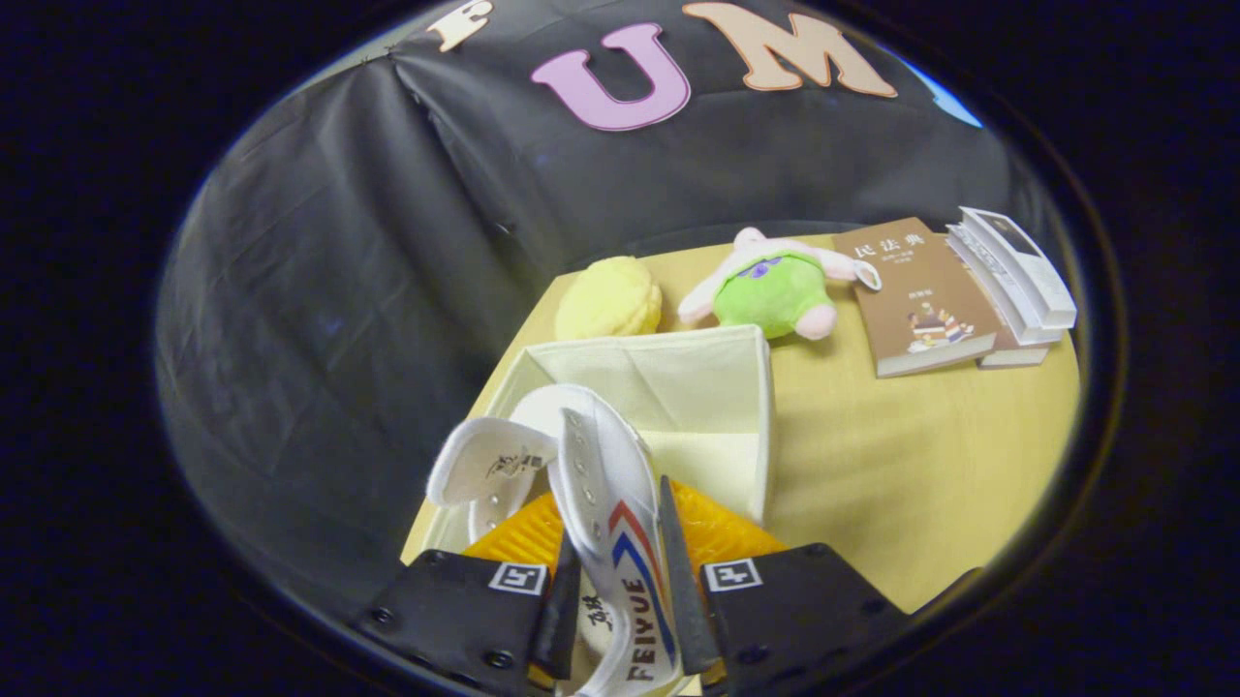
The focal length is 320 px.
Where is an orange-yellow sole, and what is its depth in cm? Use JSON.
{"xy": [717, 532], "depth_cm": 9.4}
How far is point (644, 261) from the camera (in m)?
0.611
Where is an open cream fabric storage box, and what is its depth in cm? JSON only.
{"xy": [712, 383], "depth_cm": 22.7}
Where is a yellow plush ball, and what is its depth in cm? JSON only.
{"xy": [608, 299], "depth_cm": 40.7}
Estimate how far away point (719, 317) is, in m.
0.352
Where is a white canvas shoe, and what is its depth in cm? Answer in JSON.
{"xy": [601, 484], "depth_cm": 12.6}
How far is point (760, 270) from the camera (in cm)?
30.6
